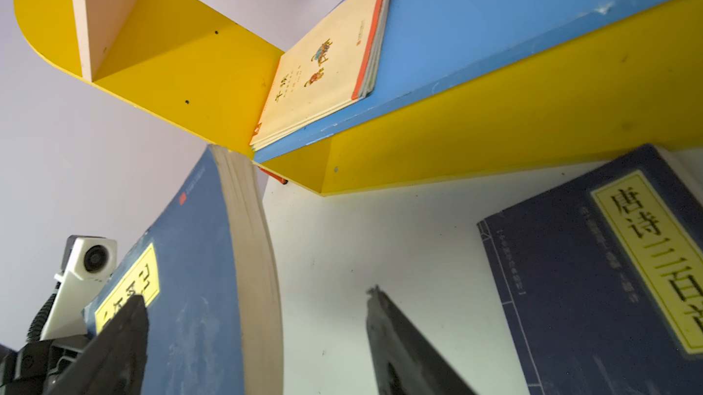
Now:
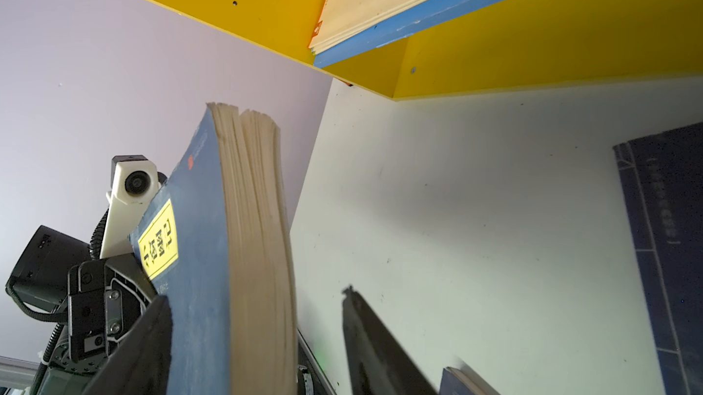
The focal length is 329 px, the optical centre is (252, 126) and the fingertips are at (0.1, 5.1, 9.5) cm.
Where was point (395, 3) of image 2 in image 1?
[318, 110]
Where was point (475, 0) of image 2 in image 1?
[373, 110]
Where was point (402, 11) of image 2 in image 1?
[323, 116]
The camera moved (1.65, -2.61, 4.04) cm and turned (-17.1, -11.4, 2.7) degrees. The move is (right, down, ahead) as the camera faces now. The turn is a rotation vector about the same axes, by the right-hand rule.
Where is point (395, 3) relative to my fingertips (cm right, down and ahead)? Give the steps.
Match in image 1: (318, 110)
Lens distortion: small
With the camera's turn undone = (318, 110) rotated by (17.1, 11.4, -2.7) degrees = (394, -3)
Disparity in y = -3 − 3 = -6 px, too small to triangulate
Depth ≈ 26.3 cm
Right of the camera ≈ 11.5 cm
Down from the camera ≈ -9.2 cm
Offset = (right, down, depth) − fingertips = (11.5, -9.2, 26.3) − (0.1, 5.1, 9.5) = (11.4, -14.3, 16.8) cm
Is that point where the fingertips would close? no
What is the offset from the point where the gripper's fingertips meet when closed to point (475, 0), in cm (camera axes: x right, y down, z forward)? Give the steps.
Match in image 1: (373, 110)
Lens distortion: small, but non-square pixels can throw off triangulation
Depth ≈ 20.3 cm
Right of the camera ≈ 13.8 cm
Down from the camera ≈ -7.2 cm
Offset = (right, down, depth) − fingertips = (13.8, -7.2, 20.3) − (0.1, 5.1, 9.5) = (13.7, -12.3, 10.8) cm
Is that point where the fingertips would close? no
